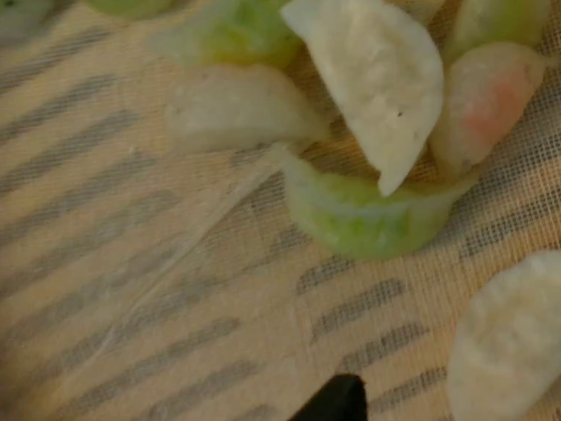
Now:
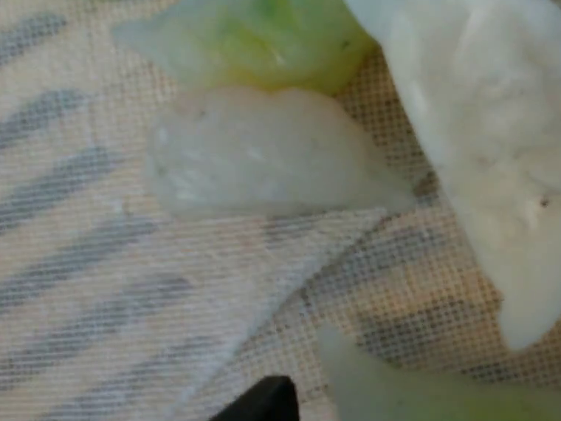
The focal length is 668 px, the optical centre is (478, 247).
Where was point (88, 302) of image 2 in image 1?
[109, 211]
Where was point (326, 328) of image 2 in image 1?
[270, 221]
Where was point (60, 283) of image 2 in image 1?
[89, 200]
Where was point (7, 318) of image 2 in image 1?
[49, 225]
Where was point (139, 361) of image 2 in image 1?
[142, 249]
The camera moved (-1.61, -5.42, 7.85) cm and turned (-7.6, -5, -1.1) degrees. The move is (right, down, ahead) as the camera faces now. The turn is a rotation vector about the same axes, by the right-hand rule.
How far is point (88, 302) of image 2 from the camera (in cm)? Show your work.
Match in image 1: (109, 211)
Lens distortion: small
With the camera's turn undone = (109, 211) rotated by (7.6, 5, 1.1) degrees = (178, 118)
Disparity in y = 118 − 302 = -184 px
Pixels from centre = 118 − 247 = -129 px
Depth = (focal length × move down − pixels from centre × move ahead) / disparity = (668 × (-5.42) − (-129) × 7.85) / (-184) = (-3620.56 − (-1012.65)) / (-184) = -2607.91 / (-184) = 14.2 cm
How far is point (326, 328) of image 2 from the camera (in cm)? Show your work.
Match in image 1: (270, 221)
Lens distortion: small
With the camera's turn undone = (270, 221) rotated by (7.6, 5, 1.1) degrees = (331, 129)
Disparity in y = 129 − 328 = -199 px
Pixels from centre = 129 − 247 = -118 px
Depth = (focal length × move down − pixels from centre × move ahead) / disparity = (668 × (-5.42) − (-118) × 7.85) / (-199) = (-3620.56 − (-926.3)) / (-199) = -2694.26 / (-199) = 13.5 cm
